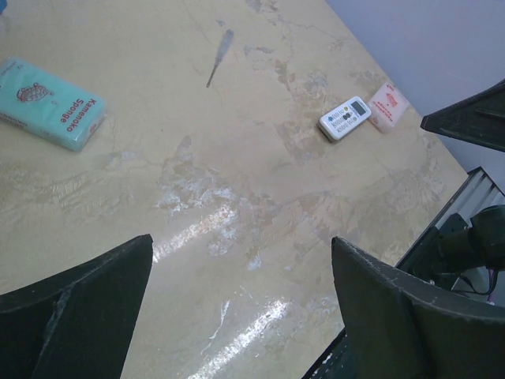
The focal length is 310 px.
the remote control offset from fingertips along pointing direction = 37 centimetres.
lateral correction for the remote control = Right.
